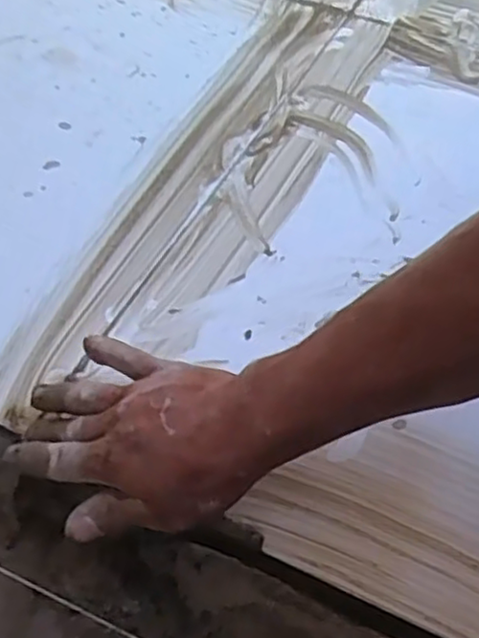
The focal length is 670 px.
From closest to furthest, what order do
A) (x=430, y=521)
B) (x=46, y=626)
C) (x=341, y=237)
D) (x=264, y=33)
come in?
(x=430, y=521) < (x=46, y=626) < (x=341, y=237) < (x=264, y=33)

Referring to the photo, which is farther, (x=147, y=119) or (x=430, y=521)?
(x=147, y=119)

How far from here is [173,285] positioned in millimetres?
508

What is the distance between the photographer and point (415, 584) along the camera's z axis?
0.365 metres

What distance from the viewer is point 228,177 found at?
1.844 feet

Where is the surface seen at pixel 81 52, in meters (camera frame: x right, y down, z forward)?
(-0.144, -0.254, 0.676)

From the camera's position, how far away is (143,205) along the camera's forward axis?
55.4cm

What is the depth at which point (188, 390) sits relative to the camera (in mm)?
375

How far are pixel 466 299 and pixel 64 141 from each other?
43.7cm

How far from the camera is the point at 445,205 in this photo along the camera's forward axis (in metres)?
0.512

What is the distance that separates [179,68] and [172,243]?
215 millimetres

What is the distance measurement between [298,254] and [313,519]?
0.660 feet

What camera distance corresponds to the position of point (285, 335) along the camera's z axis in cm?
46.8

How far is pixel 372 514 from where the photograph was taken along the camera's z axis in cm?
39.0

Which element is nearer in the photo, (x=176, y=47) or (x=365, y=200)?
(x=365, y=200)

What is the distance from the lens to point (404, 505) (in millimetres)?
389

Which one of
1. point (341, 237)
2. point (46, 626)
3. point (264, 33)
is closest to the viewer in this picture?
point (46, 626)

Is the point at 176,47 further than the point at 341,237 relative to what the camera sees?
Yes

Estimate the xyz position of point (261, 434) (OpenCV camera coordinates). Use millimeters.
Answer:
(12, 57, 332)

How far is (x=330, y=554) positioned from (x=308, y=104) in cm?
39.8

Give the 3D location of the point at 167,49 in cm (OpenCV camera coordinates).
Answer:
(-6.4, -25.8, 66.5)

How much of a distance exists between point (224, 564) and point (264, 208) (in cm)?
27.6

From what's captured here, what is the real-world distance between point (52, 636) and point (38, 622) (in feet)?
0.041
